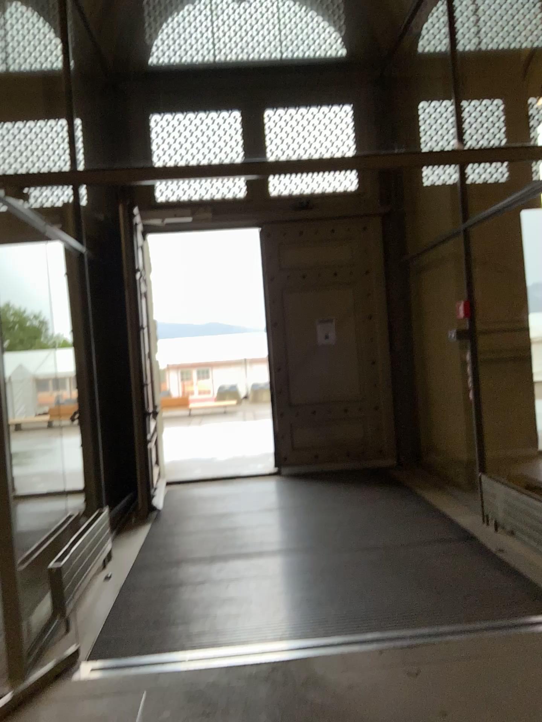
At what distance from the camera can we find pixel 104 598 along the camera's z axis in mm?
3754

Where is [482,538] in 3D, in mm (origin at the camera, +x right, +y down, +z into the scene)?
(1473, 1259, 4238)

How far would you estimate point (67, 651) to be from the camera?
10.1ft

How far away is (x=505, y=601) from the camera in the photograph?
3270mm

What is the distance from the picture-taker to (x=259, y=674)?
106 inches

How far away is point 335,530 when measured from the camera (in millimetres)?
4727

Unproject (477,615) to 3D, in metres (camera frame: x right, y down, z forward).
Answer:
(1.05, 1.32, 3.11)

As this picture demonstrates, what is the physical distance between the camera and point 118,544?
191 inches

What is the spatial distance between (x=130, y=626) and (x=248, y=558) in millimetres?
1104

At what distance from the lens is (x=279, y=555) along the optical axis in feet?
13.9

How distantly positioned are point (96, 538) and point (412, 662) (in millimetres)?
2280

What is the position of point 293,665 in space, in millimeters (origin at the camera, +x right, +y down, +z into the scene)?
(97, 1389, 2742)

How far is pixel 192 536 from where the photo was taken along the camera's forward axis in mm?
4852

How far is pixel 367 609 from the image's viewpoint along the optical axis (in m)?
3.28
